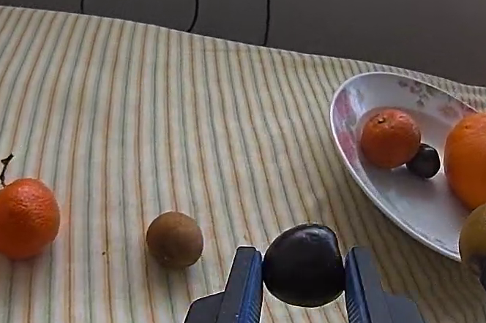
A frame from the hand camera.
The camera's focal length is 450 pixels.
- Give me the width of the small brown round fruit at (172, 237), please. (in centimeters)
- It's about 2.6 centimeters across.
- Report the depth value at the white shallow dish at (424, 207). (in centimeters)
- The white shallow dish at (424, 207) sits about 28.7 centimeters away.
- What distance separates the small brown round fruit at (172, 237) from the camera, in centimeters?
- 19.0 centimeters or so.
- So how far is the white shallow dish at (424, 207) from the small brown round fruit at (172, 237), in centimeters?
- Somewhere around 16.8 centimeters.
